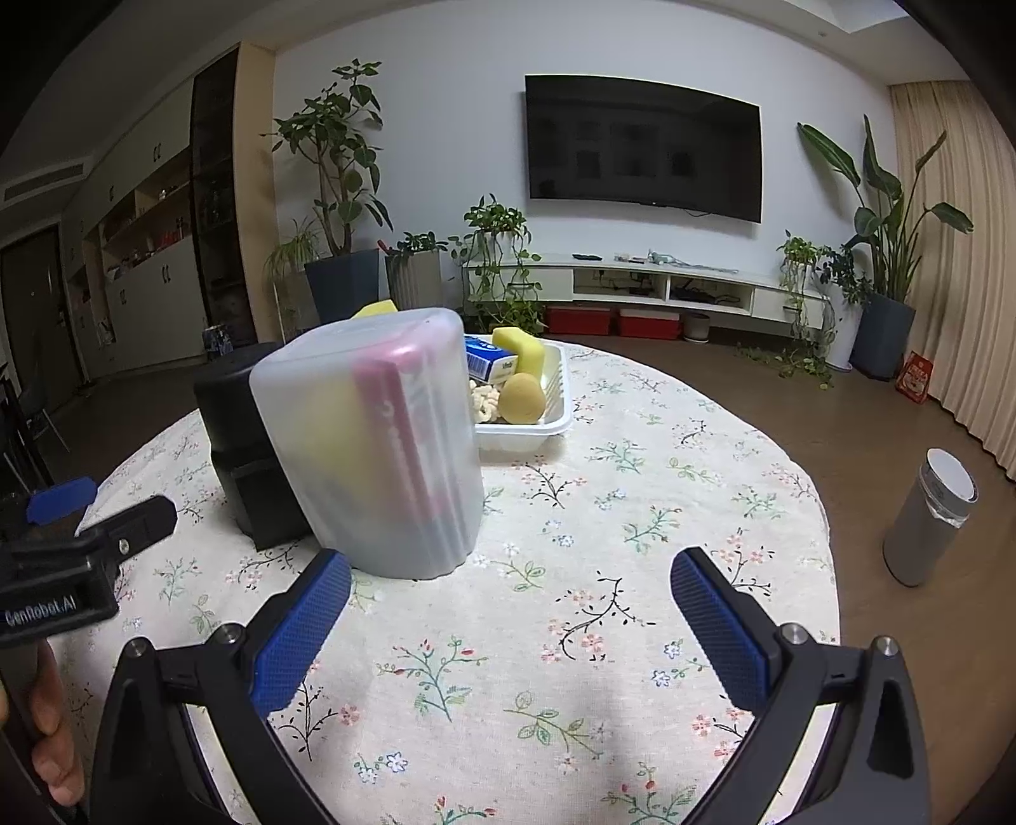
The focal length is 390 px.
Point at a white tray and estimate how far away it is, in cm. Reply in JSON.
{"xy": [495, 436], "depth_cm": 27.8}
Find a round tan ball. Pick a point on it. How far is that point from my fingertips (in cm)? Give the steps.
Where the fingertips would meet: pixel (512, 547), depth ≈ 12.9 cm
Round tan ball: pixel (524, 402), depth ≈ 31.7 cm
Forward = object depth - fingertip depth = 31.7 - 12.9 = 18.8 cm
Right of the fingertips ≈ 1.1 cm
Down from the fingertips ≈ -6.7 cm
Total distance = √(forward² + right² + down²) = √(18.8² + 1.1² + (-6.7)²) = 20.0 cm
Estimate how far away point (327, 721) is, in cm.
12.6
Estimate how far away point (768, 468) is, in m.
0.26
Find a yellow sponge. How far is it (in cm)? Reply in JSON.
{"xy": [531, 350], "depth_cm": 36.4}
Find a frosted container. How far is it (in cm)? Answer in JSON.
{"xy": [365, 410], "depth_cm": 15.5}
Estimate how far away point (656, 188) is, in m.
1.62
